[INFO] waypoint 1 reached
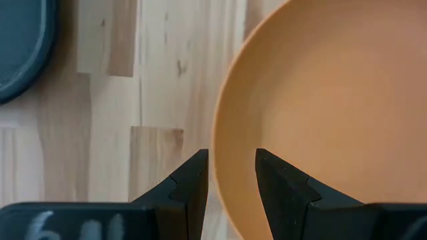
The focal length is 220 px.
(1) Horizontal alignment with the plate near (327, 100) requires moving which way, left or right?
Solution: Right.
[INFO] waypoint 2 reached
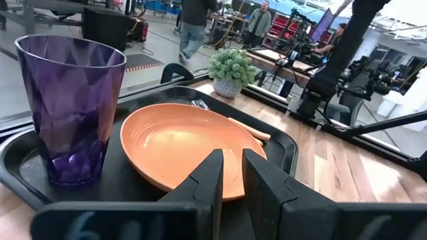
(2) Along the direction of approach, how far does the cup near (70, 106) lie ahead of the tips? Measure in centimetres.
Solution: Approx. 9.9cm.
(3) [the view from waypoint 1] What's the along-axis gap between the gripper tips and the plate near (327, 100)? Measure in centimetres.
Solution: Approx. 9.3cm.
